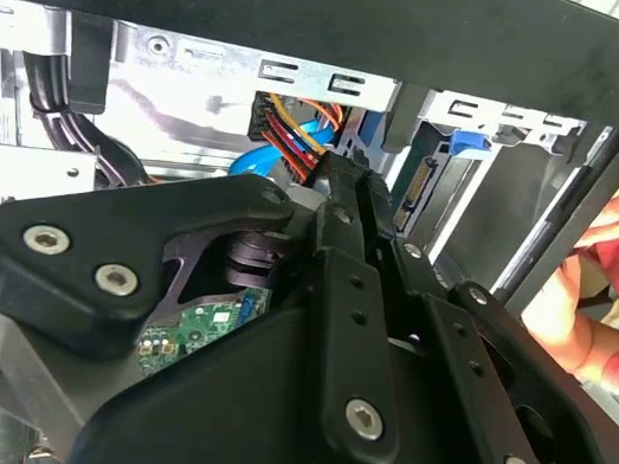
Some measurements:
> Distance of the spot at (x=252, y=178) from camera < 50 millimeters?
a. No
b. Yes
a
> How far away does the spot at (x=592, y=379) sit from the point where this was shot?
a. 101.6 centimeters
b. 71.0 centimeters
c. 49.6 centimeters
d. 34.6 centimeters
b
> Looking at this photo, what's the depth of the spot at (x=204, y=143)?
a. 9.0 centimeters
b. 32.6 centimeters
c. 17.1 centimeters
b
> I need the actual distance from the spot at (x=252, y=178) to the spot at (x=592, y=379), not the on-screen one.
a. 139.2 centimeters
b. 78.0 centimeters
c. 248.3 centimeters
b
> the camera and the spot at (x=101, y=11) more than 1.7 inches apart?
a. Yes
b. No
a
